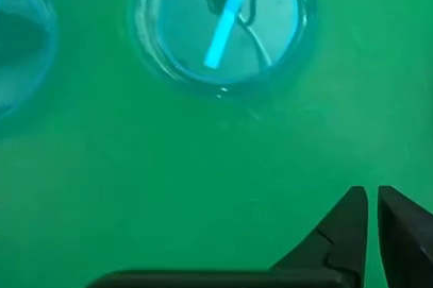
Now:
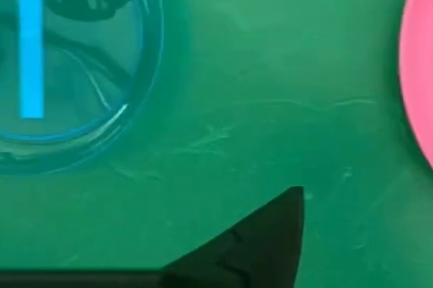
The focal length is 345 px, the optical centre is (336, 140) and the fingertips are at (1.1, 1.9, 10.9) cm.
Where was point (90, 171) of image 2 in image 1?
[233, 109]
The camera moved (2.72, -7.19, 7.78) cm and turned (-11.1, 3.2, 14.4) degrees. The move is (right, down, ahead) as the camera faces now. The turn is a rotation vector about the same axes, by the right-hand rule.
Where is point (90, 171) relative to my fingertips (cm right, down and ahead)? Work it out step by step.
Same point in image 1: (233, 109)
Lens distortion: small
Without the rotation = (233, 109) rotated by (11.1, -3.2, -14.4) degrees = (195, 70)
Shift in x = 195 - 90 = 105 px
Pixels from centre = 195 - 336 = -141 px
Depth = (focal length · move right - pixels from centre · move ahead) / shift = (345 · 2.72 - (-141) · 7.78) / 105 = (938.4 - (-1096.98)) / 105 = 2035.38 / 105 = 19.4 cm
Right of the camera ≈ -14.0 cm
Down from the camera ≈ 1.8 cm
From the fingertips = (right, down, depth) - fingertips = (-14.0, 1.8, 19.4) - (1.1, 1.9, 10.9) = (-15.1, -0.1, 8.5) cm
Would closing now pinch that exact spot? no
